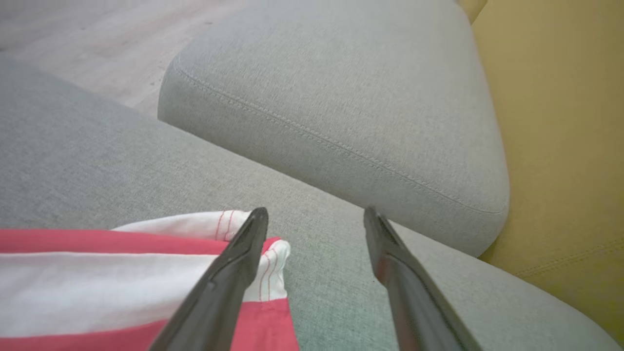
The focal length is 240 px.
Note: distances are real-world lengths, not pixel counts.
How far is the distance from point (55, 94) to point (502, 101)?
2.446ft

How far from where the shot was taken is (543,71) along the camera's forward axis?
0.452 m

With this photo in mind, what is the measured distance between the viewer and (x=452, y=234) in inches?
13.52

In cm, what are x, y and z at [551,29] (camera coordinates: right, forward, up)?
(51.6, 48.4, 35.7)

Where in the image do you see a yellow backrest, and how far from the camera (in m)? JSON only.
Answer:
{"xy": [560, 146], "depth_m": 0.350}

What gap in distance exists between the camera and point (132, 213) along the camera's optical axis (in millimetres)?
153

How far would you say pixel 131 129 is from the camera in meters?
0.199

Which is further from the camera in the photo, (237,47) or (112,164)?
(237,47)

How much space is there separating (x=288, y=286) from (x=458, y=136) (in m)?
0.343

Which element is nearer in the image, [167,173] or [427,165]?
[167,173]

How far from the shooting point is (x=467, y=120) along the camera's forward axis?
388 millimetres

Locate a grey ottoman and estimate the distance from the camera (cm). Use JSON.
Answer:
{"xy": [341, 97], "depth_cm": 32.9}

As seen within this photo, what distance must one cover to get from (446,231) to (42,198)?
41.4 centimetres

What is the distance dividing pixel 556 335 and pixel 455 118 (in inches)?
11.96

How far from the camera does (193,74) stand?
12.70 inches

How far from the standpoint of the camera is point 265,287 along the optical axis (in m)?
0.147

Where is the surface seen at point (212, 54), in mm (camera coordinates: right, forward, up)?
(-140, 332, 197)

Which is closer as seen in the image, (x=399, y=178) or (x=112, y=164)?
(x=112, y=164)

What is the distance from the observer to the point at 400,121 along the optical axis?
13.12 inches
